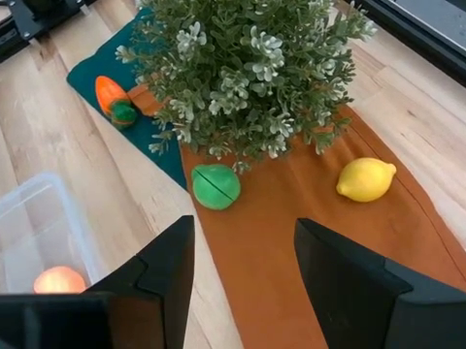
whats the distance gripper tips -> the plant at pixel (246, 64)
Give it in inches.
5.4 in.
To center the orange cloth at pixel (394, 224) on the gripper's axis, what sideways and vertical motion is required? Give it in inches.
Right: 6.8 in and down: 3.8 in.
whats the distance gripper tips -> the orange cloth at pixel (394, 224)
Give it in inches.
10.5 in.
